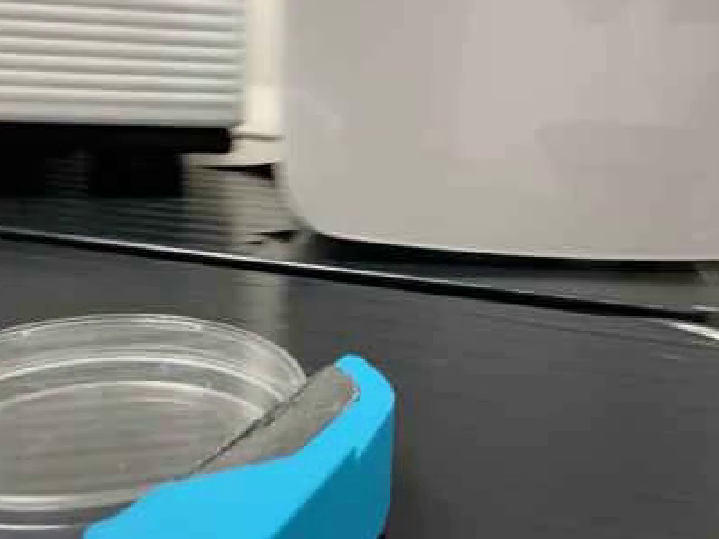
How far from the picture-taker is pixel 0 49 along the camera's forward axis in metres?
0.373

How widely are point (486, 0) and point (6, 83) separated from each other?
229mm

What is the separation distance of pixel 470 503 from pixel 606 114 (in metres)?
0.200

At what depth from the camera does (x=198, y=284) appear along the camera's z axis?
300mm

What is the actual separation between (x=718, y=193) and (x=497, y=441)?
0.619ft

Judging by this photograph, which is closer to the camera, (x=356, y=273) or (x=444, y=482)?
(x=444, y=482)

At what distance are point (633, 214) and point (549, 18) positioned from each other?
91 mm

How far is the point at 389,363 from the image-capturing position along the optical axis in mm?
244

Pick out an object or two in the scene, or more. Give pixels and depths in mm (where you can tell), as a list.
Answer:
- smooth white box (595, 51): 312 mm
- clear round petri dish (76, 412)

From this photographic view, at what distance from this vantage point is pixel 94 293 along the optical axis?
11.28 inches

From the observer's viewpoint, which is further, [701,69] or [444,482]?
[701,69]

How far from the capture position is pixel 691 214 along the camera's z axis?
337mm

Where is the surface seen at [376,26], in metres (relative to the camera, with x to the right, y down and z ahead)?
(0.007, -0.095, 0.311)

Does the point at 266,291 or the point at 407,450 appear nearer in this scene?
the point at 407,450

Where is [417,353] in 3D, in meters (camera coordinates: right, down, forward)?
(0.019, 0.027, 0.252)

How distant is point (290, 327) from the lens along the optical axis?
0.267m

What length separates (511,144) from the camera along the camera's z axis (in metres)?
0.328

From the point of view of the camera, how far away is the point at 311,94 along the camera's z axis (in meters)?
0.321
